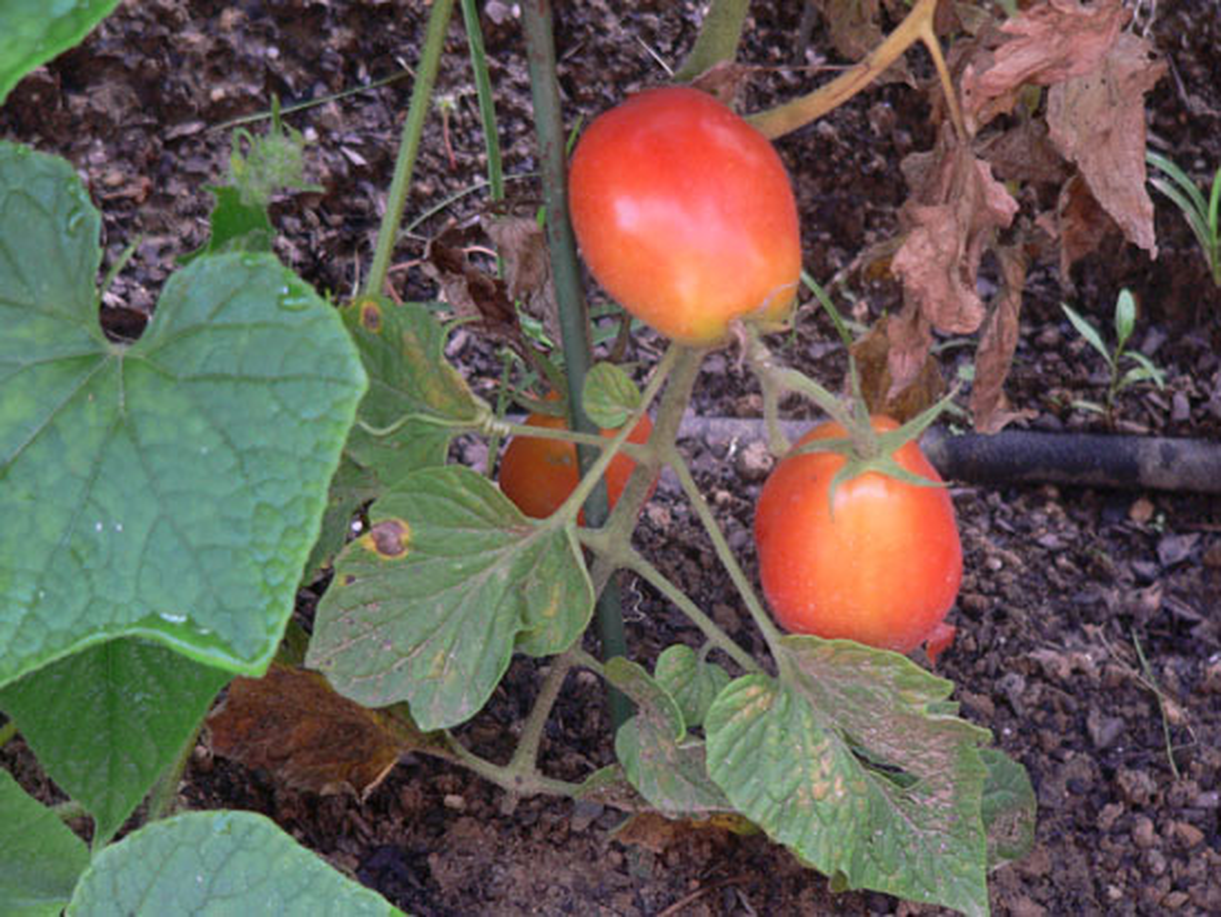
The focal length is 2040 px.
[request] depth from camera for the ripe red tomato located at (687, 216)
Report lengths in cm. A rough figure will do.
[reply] 49 centimetres, roughly.
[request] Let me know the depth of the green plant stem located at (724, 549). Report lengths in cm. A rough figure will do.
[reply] It's roughly 54 centimetres from the lens.
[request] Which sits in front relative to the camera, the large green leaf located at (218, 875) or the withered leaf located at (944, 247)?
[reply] the large green leaf
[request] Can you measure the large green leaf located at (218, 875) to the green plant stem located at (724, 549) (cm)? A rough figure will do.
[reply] It comes to 16 centimetres.
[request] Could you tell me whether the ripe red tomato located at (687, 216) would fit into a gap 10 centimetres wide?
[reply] Yes
